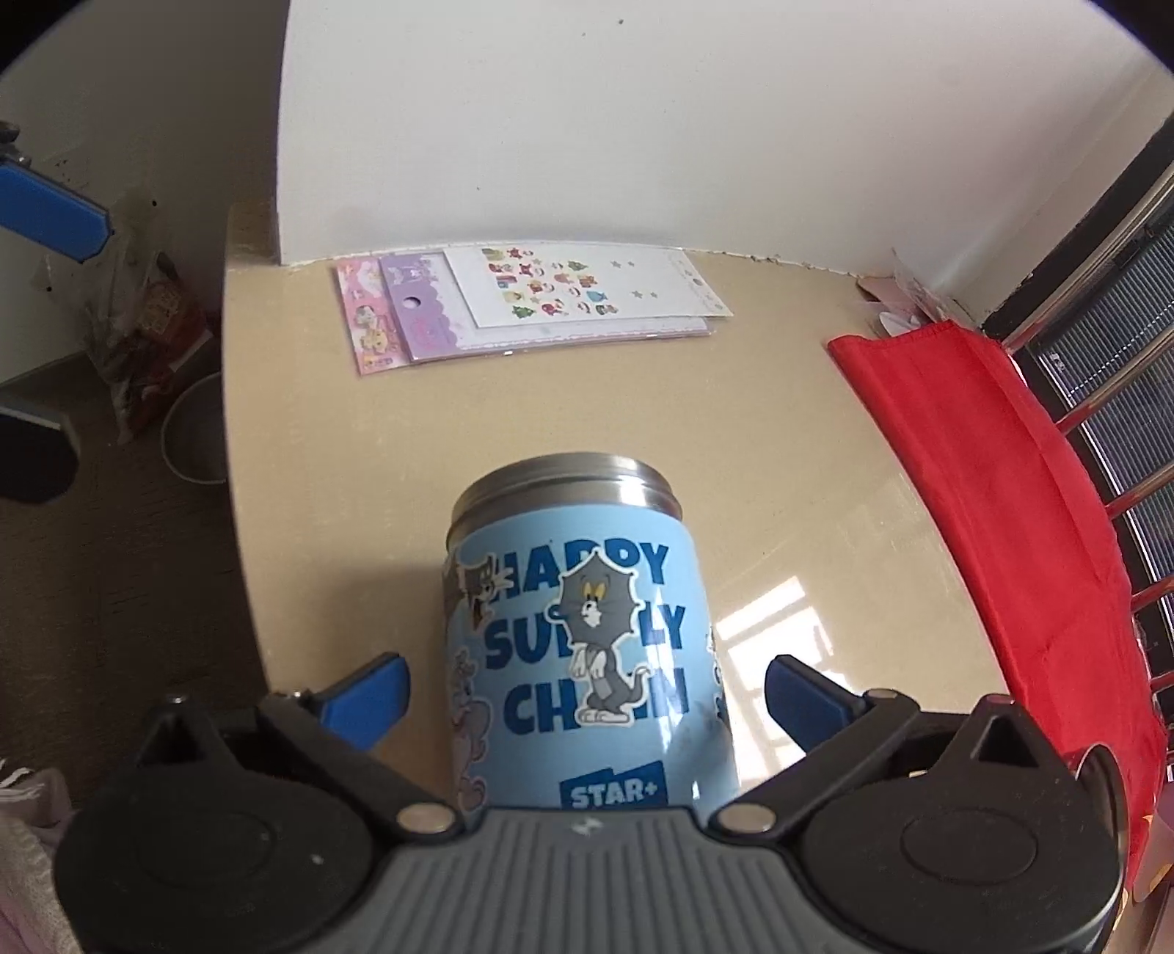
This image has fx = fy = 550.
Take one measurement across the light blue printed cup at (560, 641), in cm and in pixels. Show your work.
Actual size ~ 6.8 cm
Edges: (447, 648), (711, 633)
Size in pixels = sqrt((711 - 447)**2 + (648 - 633)**2) = 264 px
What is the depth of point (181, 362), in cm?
75.3
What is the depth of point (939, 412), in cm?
39.6
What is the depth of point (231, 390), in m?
0.209
